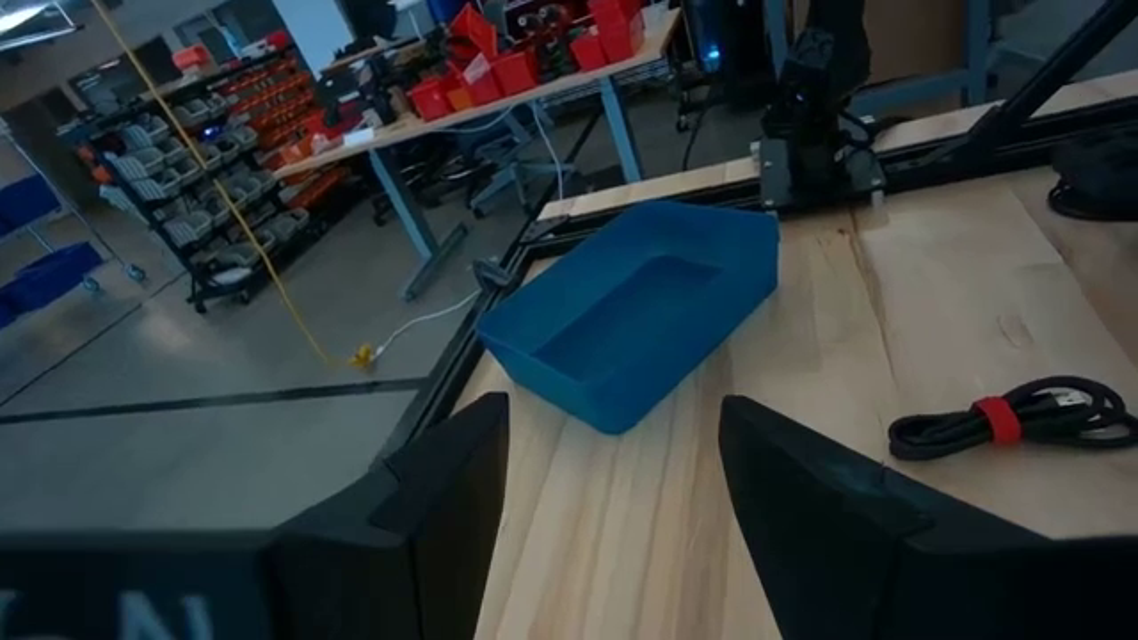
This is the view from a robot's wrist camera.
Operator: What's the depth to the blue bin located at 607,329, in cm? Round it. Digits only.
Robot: 60
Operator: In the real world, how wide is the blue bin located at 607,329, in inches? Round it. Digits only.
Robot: 11
